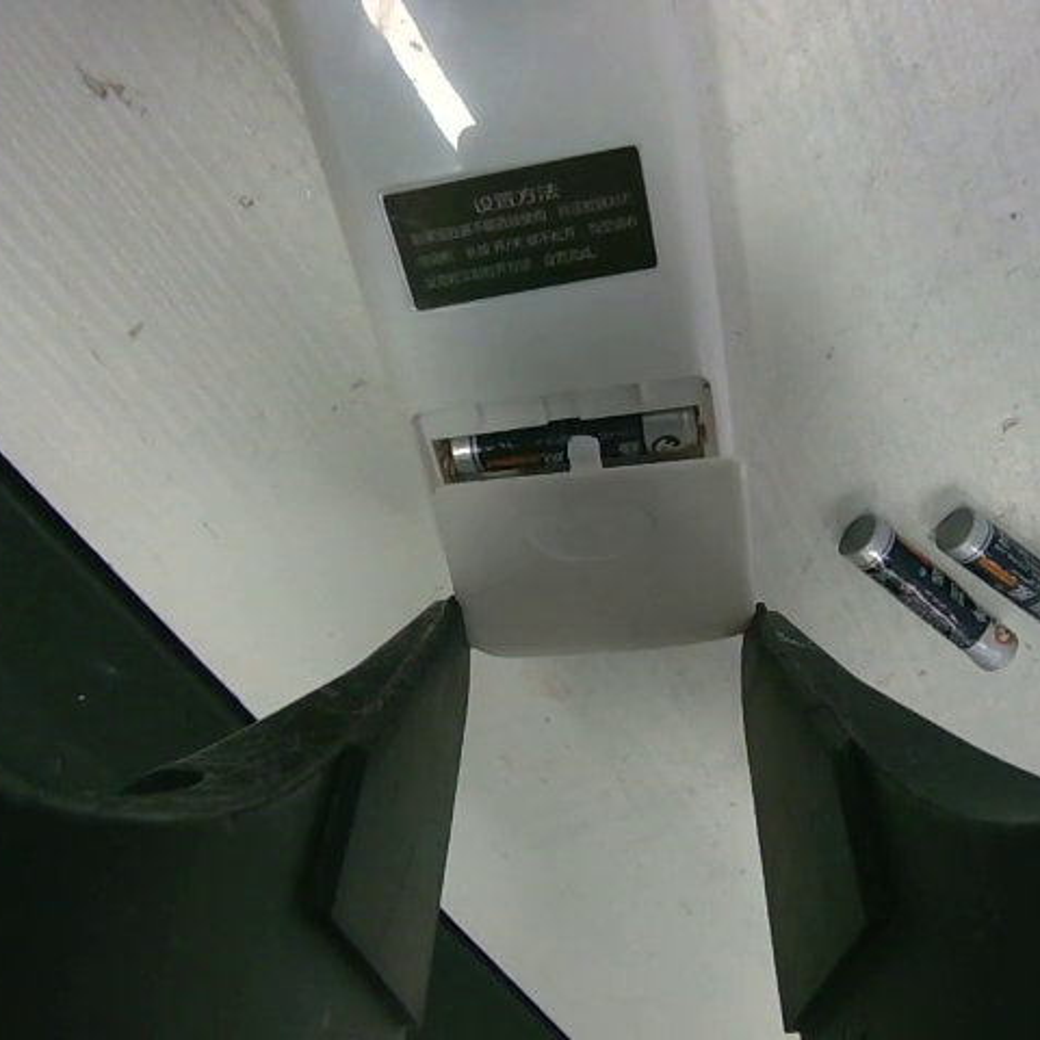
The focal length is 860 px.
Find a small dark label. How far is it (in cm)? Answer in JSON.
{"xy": [562, 222], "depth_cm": 11.2}
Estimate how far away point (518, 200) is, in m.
0.111
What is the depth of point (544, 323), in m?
0.119
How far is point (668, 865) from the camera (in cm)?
21.8
